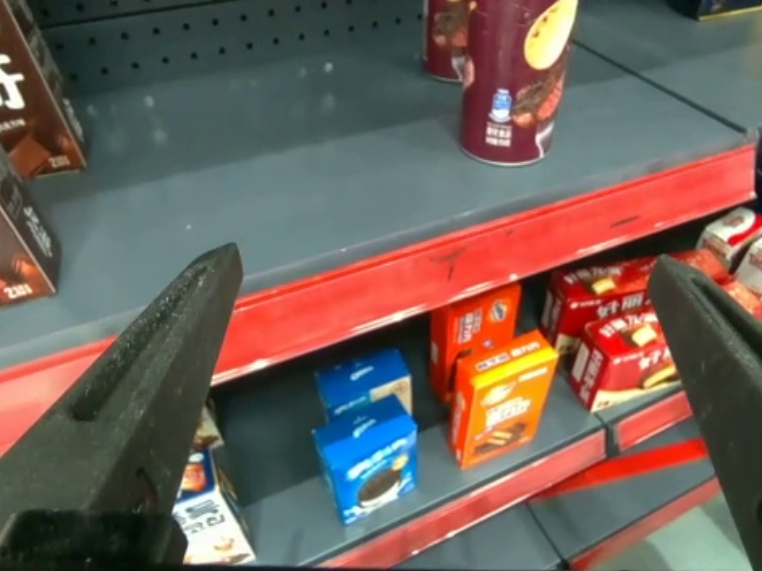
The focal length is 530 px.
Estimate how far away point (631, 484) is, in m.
1.044
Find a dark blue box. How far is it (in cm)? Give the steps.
Location: (368, 439)
Edge pixels: (326, 476), (414, 443)
Span in pixels = √((414 − 326)² + (476 − 443)²) = 94 px
Actual span ≈ 9.6 cm
Distance = focal length × actual span ÷ span in pixels = 530 × 9.6 ÷ 94 = 54.1 cm
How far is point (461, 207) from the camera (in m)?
0.328
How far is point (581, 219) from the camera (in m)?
0.350
